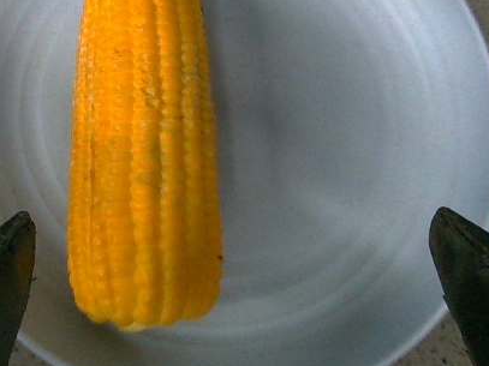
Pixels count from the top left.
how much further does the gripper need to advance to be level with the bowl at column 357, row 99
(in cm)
11.0 centimeters.

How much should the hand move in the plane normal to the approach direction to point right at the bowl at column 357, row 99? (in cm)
Right 6.4 centimeters, then down 2.9 centimeters.

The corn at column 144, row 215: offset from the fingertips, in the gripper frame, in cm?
Left 2.2 centimeters, then down 2.7 centimeters, then forward 3.2 centimeters.

